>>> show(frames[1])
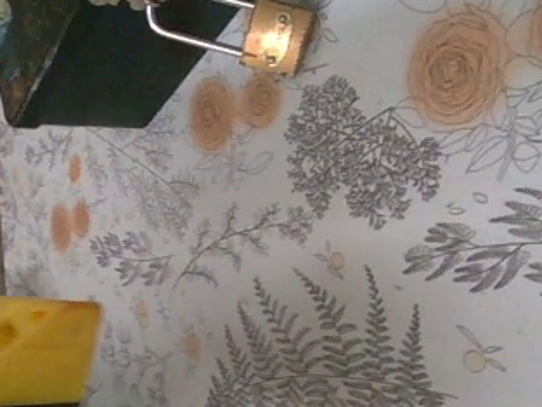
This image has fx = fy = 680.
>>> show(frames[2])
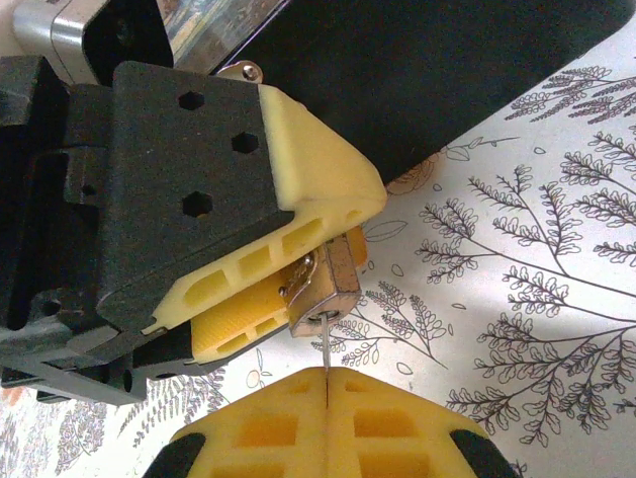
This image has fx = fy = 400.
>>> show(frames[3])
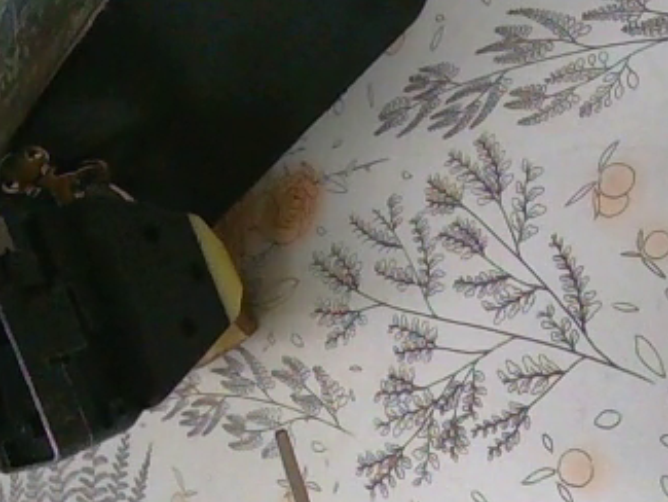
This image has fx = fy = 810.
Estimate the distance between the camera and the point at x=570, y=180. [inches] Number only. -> 8.1
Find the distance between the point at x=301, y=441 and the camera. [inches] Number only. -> 9.9
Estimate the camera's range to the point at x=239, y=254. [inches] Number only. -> 11.7
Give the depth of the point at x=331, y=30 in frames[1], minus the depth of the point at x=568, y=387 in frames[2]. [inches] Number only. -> 8.0
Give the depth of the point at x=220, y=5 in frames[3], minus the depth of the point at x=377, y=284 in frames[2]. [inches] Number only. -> 2.8
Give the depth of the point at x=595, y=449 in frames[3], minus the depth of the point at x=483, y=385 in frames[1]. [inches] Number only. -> -2.6
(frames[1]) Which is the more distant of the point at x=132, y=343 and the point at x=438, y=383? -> point at x=132, y=343
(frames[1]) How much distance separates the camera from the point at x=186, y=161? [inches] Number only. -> 15.2
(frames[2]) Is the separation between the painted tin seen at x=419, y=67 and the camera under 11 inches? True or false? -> True.
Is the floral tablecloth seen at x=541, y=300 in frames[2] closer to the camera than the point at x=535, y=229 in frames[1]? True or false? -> True.
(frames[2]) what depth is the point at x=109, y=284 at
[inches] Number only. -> 2.6
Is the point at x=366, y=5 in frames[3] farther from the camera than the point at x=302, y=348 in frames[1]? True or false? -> False.
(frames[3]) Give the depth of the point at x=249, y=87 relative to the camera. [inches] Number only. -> 10.0
